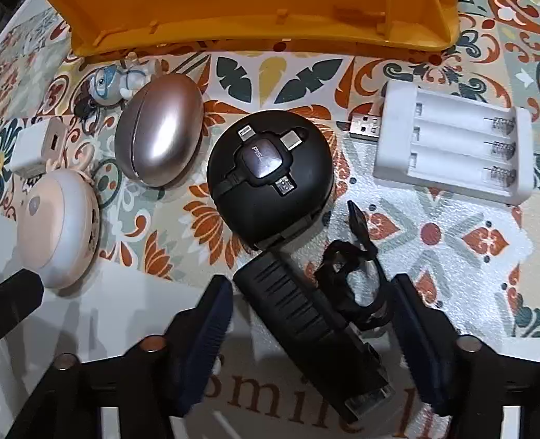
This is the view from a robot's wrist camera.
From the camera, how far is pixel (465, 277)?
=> 11.9 cm or so.
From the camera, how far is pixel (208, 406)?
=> 13.5 cm from the camera.
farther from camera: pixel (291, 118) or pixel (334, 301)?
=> Pixel (291, 118) is farther.
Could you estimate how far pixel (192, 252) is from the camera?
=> 15.4 cm or so.
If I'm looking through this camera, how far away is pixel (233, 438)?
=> The depth is 12.8 cm.
